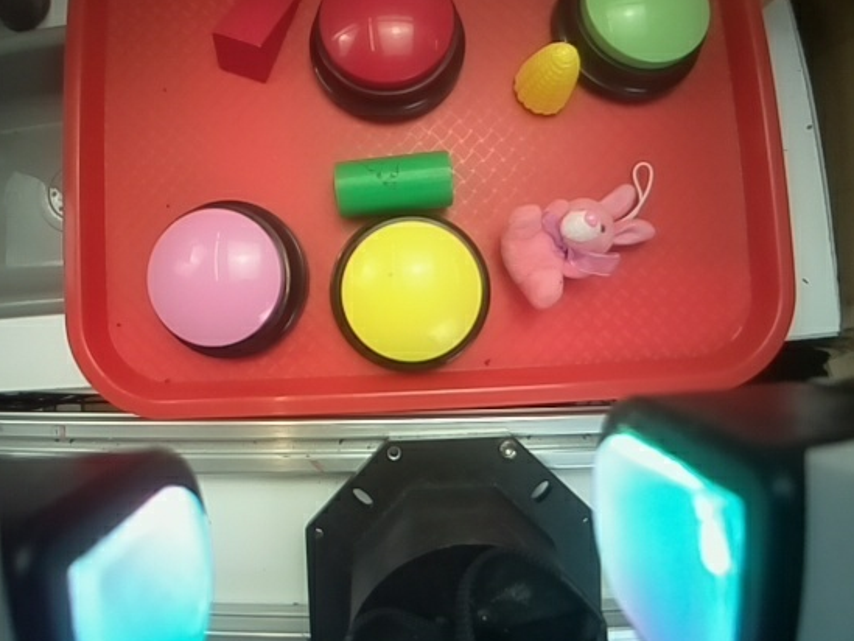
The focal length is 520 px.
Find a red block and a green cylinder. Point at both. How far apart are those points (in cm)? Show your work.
Red block: pixel (257, 27), depth ~ 28.6 cm
Green cylinder: pixel (392, 184), depth ~ 27.7 cm
Offset in the image plane ~ 12.1 cm
Depth offset = 28.6 - 27.7 = 0.9 cm
Total distance = sqrt(offset in the image plane**2 + depth offset**2) = sqrt(12.1**2 + 0.9**2) = 12.1 cm
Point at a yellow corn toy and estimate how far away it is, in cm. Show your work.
Position in the image: (549, 78)
Edges: (523, 106), (578, 51)
Size in pixels = sqrt((578 - 523)**2 + (106 - 51)**2) = 78 px
Physical size ~ 4.2 cm
Depth = focal length * physical size / size in pixels = 520 * 4.2 / 78 = 28.0 cm
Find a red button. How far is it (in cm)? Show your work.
Position in the image: (386, 33)
Edges: (315, 44), (454, 9)
Size in pixels = sqrt((454 - 315)**2 + (44 - 9)**2) = 143 px
Physical size ~ 7.9 cm
Depth = focal length * physical size / size in pixels = 520 * 7.9 / 143 = 28.7 cm
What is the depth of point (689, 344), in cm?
29.8
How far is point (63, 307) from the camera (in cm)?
29.8
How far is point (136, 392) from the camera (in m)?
0.285
